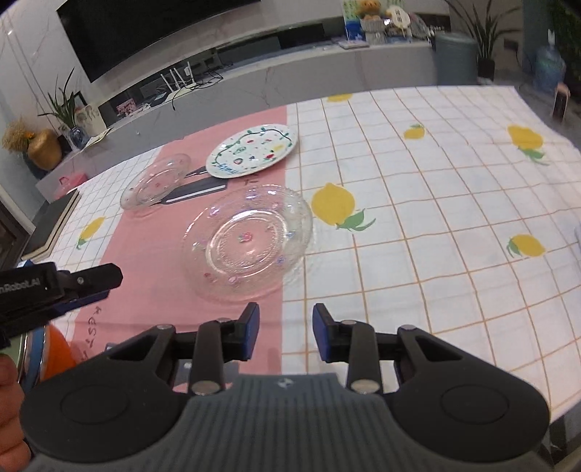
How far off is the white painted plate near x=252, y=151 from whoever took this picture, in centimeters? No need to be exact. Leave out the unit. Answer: 41
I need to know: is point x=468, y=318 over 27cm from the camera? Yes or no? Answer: No.
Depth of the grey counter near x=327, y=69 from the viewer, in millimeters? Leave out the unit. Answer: 1247
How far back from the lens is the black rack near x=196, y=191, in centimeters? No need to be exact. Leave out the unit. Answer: 39
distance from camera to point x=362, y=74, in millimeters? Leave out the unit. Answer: 1258
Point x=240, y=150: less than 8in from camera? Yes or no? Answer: No.
